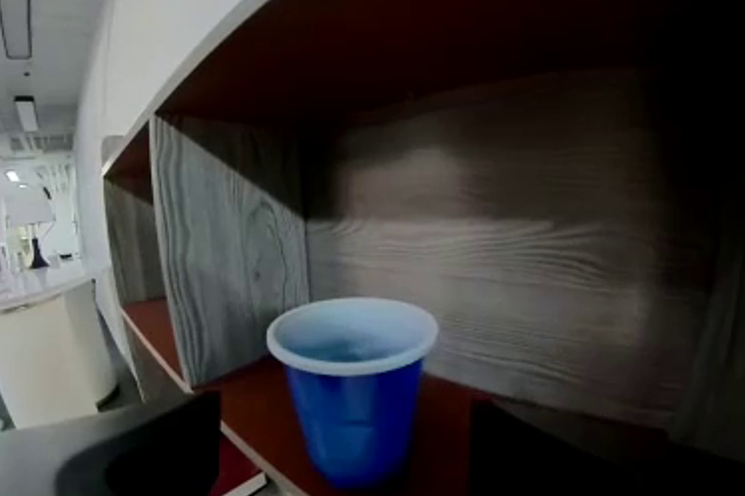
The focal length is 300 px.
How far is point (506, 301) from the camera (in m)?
0.174
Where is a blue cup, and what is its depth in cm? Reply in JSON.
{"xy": [351, 395], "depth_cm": 10.6}
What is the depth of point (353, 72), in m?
0.152
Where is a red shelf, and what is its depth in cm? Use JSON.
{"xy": [441, 481], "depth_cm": 12.2}
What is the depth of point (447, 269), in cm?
19.9
